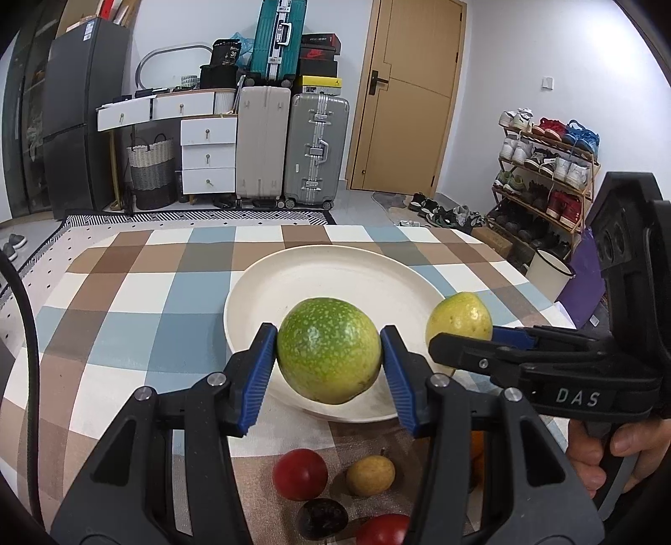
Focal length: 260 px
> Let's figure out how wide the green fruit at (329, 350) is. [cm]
4.4 cm
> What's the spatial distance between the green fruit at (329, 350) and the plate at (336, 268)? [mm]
224 mm
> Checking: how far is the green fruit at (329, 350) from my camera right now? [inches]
3.7 in
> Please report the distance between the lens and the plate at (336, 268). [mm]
315 mm
